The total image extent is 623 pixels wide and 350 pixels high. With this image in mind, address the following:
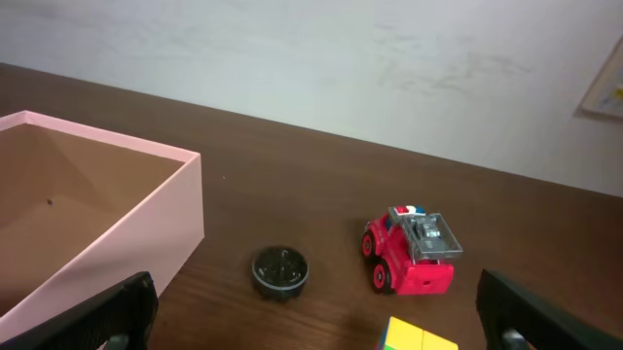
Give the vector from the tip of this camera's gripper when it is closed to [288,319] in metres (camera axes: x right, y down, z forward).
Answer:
(-0.017, 0.090, 0.176)

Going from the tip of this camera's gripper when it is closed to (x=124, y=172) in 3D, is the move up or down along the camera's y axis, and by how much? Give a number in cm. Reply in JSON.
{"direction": "up", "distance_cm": 3.6}

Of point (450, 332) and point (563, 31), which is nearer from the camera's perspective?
point (450, 332)

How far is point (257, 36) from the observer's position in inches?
22.56

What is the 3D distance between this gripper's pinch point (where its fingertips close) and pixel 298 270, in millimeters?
203

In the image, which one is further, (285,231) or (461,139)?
(461,139)

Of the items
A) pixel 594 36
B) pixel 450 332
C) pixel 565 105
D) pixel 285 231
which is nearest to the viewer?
pixel 450 332

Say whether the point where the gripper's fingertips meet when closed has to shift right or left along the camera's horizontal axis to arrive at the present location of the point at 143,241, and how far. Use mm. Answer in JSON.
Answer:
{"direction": "left", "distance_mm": 119}

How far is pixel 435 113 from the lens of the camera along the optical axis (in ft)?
1.870

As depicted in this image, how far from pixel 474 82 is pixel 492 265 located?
1.047 feet

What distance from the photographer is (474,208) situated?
465mm

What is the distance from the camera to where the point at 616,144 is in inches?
21.07

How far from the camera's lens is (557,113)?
52.9cm

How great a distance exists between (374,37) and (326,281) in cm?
41.4

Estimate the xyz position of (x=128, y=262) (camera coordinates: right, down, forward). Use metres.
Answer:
(-0.122, 0.060, 0.214)

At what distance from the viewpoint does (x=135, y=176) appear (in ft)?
1.018

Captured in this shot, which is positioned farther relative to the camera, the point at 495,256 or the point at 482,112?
the point at 482,112

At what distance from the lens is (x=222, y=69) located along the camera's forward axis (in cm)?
61.5

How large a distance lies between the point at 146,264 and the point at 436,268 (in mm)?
236

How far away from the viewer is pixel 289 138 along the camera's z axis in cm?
57.8

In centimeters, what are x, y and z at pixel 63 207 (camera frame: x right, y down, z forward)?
(-26.8, 3.7, 34.2)

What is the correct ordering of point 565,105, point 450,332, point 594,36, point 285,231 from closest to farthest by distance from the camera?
point 450,332
point 285,231
point 594,36
point 565,105

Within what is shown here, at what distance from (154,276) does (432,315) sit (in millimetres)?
249

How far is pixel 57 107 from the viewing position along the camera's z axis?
1.807ft

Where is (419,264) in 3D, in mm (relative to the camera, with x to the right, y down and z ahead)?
(95, 78, 270)

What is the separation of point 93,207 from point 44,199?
0.167ft

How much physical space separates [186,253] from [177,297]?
43mm
